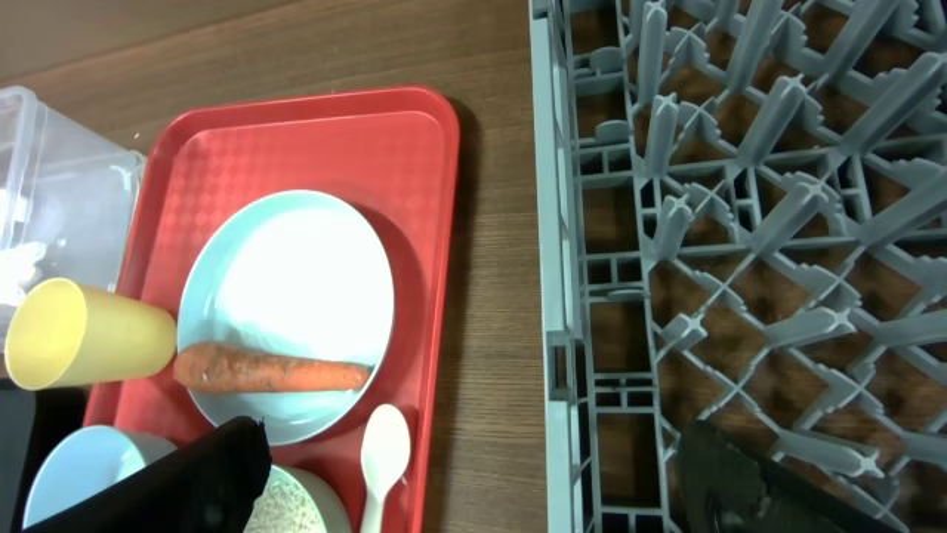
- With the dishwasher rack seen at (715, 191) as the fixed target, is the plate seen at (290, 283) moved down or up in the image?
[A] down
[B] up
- [B]
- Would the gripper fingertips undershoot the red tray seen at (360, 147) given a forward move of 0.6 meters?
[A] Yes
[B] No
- [B]
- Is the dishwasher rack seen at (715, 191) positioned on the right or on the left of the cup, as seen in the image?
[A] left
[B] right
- [B]
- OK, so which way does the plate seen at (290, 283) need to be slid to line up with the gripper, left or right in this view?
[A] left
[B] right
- [B]
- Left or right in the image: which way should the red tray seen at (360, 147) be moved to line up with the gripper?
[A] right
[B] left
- [A]
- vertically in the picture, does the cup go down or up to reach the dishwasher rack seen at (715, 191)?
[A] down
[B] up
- [B]
